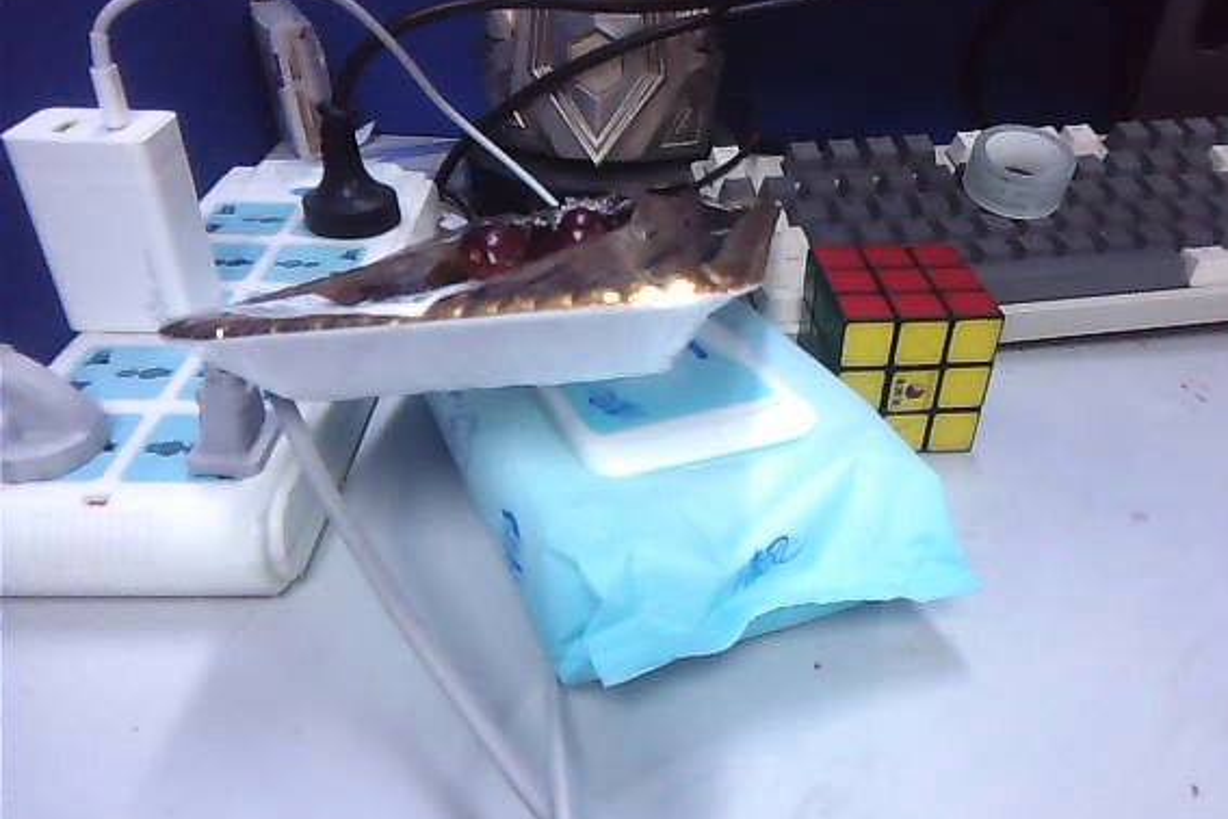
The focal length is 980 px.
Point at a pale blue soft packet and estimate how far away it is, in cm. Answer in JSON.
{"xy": [646, 570], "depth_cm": 23.7}
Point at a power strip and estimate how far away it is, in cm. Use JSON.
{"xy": [137, 527], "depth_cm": 27.2}
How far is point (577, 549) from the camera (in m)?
0.240
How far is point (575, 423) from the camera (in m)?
0.276
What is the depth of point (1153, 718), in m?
0.262
